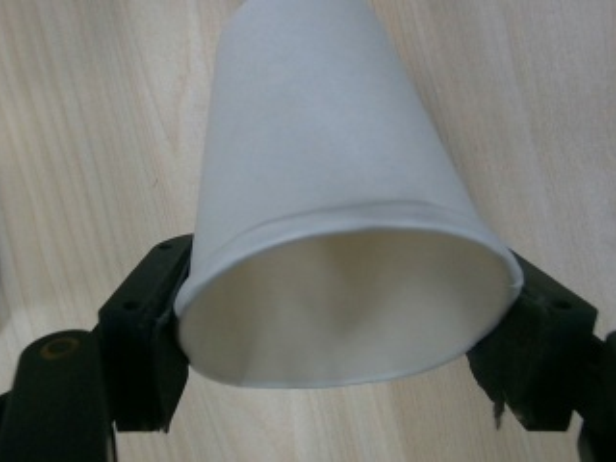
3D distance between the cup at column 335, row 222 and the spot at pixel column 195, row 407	17.8 centimeters
